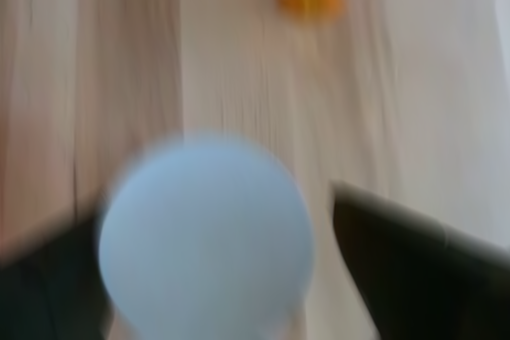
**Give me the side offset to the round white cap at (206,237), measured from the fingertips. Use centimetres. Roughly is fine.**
Left 1 centimeter

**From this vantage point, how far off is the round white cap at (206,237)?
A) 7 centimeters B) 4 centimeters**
A

